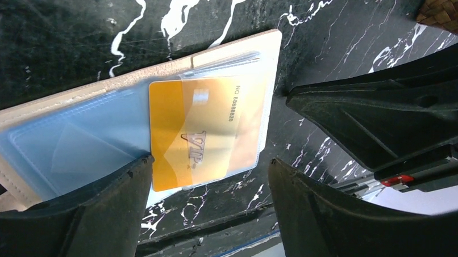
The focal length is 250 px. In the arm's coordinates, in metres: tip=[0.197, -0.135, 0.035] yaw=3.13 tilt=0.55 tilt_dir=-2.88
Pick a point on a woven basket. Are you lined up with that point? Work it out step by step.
Woven basket: at (438, 11)
Going straight down, the gripper lands at: (198, 148)
Gap right in the image ≈ 0.227 m
Gap up in the image ≈ 0.053 m
Image right, in the arm's axes = (cos(yaw), sin(yaw)) = (cos(3.13), sin(3.13)) = (-1.000, 0.012)
Image up, in the arm's axes = (-sin(yaw), cos(yaw)) = (-0.012, -1.000)
Move = gap right × image right + gap up × image up = 0.227 × (-1.000, 0.012) + 0.053 × (-0.012, -1.000) = (-0.228, -0.050) m
Target = tip + move = (0.197, -0.135) + (-0.228, -0.050) = (-0.031, -0.185) m
Distance to move = √((-0.228)² + (-0.050)²) = 0.233 m
Lined up (within 0.02 m)? 0.233 ≥ 0.02, so no
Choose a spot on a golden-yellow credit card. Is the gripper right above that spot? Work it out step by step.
Golden-yellow credit card: at (196, 107)
Going straight down, the gripper lands at: (198, 148)
Gap right in the image ≈ 0.002 m
Gap up in the image ≈ 0.031 m
Image right, in the arm's axes = (cos(yaw), sin(yaw)) = (cos(3.13), sin(3.13)) = (-1.000, 0.012)
Image up, in the arm's axes = (-sin(yaw), cos(yaw)) = (-0.012, -1.000)
Move = gap right × image right + gap up × image up = 0.002 × (-1.000, 0.012) + 0.031 × (-0.012, -1.000) = (-0.002, -0.031) m
Target = tip + move = (0.197, -0.135) + (-0.002, -0.031) = (0.195, -0.166) m
Distance to move = √((-0.002)² + (-0.031)²) = 0.031 m
Lined up (within 0.02 m)? 0.031 ≥ 0.02, so no
